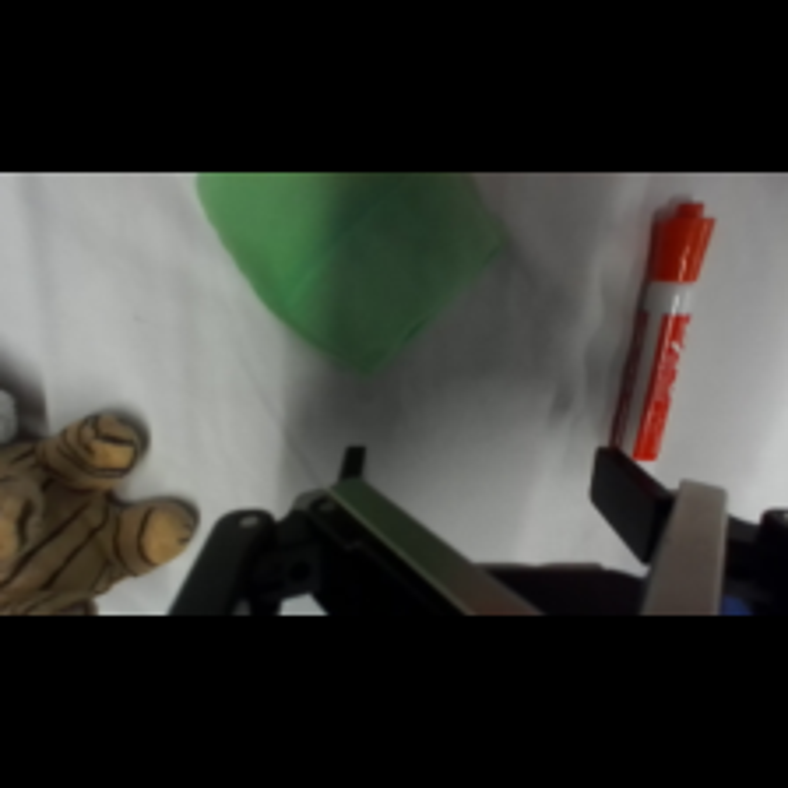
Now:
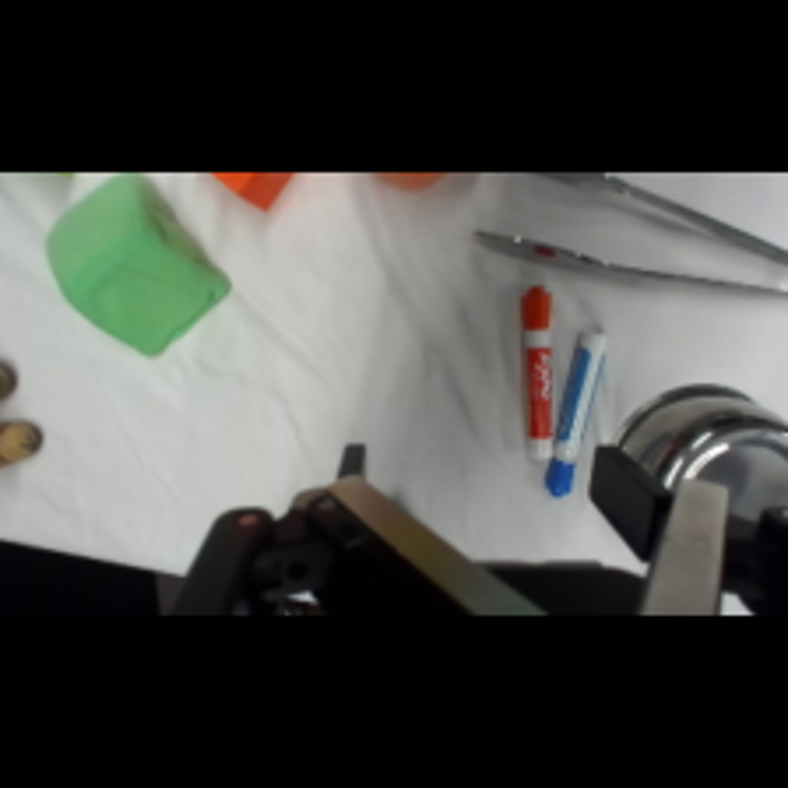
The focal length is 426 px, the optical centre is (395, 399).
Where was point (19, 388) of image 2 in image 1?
[158, 452]
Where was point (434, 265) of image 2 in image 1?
out of view
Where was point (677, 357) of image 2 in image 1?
out of view
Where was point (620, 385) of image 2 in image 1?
out of view
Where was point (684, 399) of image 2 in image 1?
out of view
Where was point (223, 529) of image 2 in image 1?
on the gripper
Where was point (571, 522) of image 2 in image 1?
out of view
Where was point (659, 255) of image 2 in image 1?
out of view
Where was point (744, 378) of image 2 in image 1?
out of view
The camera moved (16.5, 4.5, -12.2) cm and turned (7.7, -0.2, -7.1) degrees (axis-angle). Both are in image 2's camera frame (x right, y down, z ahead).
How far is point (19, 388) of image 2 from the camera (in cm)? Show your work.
In image 1: (158, 452)
Lens distortion: small
With the camera's turn undone = (158, 452) rotated by (-7.7, 0.2, 7.1) degrees = (146, 481)
Disparity in x = 146 - 19 = 127 px
Pixels from centre = 146 - 395 = -249 px
Depth = (focal length * move right - pixels from centre * move ahead) / disparity = (426 * 16.5 - (-249) * (-12.2)) / 127 = (7029 - 3037.8) / 127 = 3991.2 / 127 = 31.4 cm
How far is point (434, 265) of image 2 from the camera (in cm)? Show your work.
In image 1: out of view, so can't triangulate
Estimated depth: about 29.3 cm
